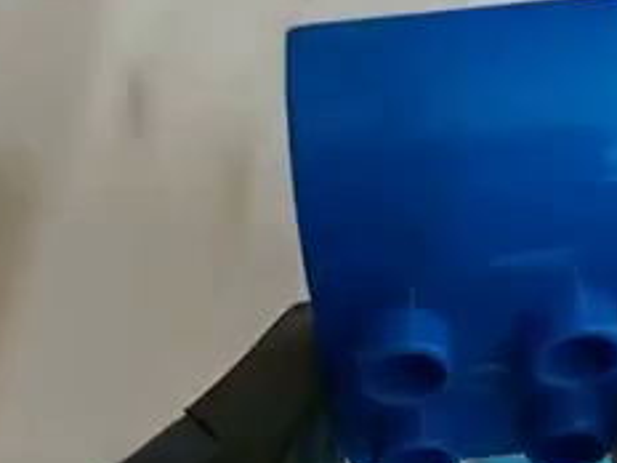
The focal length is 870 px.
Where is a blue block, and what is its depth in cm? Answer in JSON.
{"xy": [474, 147], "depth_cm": 7.7}
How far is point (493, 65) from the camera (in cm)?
8.0
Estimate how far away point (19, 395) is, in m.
0.222
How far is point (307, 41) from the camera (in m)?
0.084
